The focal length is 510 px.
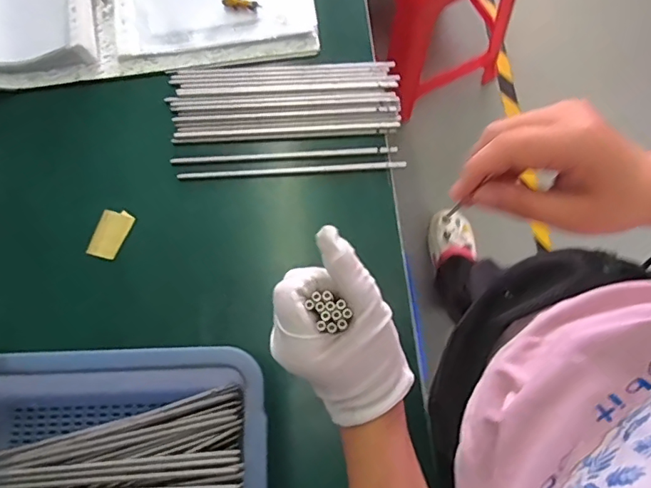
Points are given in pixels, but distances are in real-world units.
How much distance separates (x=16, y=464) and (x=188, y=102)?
15.67 inches

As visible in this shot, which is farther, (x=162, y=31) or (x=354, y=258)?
(x=162, y=31)

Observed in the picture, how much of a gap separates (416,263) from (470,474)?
0.810 metres

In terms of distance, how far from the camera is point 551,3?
172.3 centimetres

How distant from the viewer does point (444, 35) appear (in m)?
1.350

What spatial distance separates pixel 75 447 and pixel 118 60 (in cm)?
41.9

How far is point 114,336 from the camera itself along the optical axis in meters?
0.547

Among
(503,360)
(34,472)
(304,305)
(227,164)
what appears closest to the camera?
(304,305)

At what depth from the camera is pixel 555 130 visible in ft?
0.851

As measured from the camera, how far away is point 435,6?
1.019 meters

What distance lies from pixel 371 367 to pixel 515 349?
0.158 metres

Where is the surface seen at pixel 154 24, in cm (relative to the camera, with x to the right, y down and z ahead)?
(-19.9, -25.6, 60.3)

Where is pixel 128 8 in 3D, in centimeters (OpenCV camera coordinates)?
(-23.0, -27.6, 60.8)

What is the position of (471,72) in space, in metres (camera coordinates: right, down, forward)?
(0.378, -0.444, 1.311)

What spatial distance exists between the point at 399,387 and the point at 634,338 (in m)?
0.149

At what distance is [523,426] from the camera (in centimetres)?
35.4

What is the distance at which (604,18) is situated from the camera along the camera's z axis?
166.6 centimetres

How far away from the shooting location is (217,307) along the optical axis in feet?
1.746

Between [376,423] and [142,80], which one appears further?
[142,80]

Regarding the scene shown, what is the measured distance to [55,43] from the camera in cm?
59.0

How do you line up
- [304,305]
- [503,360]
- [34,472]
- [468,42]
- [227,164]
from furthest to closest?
[468,42] → [227,164] → [34,472] → [503,360] → [304,305]

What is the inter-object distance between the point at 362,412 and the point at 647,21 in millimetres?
1804

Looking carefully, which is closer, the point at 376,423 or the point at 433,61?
the point at 376,423
